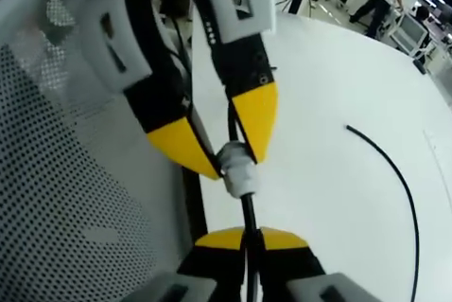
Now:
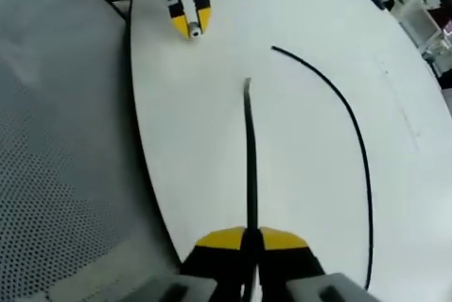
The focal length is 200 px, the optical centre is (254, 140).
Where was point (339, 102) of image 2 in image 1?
[399, 187]
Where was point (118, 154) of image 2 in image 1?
[172, 238]
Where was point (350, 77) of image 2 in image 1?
[407, 157]
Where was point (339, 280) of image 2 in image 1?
on the gripper
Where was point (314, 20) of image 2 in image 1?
[374, 93]
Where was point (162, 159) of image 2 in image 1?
hidden
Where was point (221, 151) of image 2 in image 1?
hidden
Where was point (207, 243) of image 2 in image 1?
on the gripper
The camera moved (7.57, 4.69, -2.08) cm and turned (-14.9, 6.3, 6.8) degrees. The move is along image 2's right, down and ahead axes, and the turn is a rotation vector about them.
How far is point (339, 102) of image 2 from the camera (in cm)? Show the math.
Same point in image 1: (399, 187)
Lens distortion: too large to triangulate
Depth by eye ≈ 34.2 cm
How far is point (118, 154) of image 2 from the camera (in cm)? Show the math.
Same point in image 1: (172, 238)
Lens distortion: too large to triangulate
Depth by eye ≈ 21.0 cm
